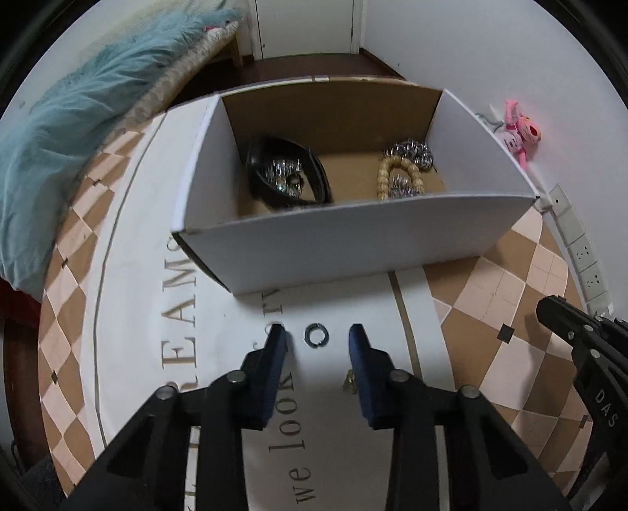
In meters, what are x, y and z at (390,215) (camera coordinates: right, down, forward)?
(0.028, -0.019, 0.086)

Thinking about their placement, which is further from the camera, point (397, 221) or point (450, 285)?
point (450, 285)

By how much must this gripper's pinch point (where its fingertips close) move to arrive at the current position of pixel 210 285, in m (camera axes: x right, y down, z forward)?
(-0.065, -0.023, 0.010)

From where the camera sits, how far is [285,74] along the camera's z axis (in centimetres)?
121.9

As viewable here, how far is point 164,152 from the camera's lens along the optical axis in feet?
0.674

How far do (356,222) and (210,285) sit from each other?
0.330ft

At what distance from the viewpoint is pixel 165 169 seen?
0.628ft

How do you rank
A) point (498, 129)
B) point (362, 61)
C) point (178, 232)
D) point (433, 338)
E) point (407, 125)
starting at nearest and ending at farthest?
point (178, 232) < point (433, 338) < point (407, 125) < point (498, 129) < point (362, 61)

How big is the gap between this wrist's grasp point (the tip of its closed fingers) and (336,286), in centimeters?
2.8

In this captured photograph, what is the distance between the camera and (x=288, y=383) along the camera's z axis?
116mm

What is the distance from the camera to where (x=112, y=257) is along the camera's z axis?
5.90 inches

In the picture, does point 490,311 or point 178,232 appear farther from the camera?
point 490,311

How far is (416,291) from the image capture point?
13.7 centimetres

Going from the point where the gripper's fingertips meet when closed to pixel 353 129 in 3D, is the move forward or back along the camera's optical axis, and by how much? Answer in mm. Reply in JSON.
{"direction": "forward", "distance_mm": 38}

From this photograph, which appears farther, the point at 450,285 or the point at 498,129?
the point at 498,129

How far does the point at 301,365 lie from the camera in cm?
12.0

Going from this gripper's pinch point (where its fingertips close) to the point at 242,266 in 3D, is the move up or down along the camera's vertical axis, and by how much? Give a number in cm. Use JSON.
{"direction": "up", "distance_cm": 3.5}

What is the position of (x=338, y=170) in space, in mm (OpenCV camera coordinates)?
(18, -76, 178)

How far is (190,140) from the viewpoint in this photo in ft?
0.688

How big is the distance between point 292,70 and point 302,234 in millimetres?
1801

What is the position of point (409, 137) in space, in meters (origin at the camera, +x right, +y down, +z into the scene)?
(0.082, -0.113, 0.178)

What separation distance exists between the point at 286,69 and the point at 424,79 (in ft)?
3.166

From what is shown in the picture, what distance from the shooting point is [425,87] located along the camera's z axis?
0.132 meters

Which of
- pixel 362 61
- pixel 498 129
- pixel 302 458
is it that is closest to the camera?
pixel 302 458

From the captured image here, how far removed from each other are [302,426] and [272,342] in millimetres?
51

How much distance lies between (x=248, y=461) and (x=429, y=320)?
132 millimetres

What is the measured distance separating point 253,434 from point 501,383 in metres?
0.154
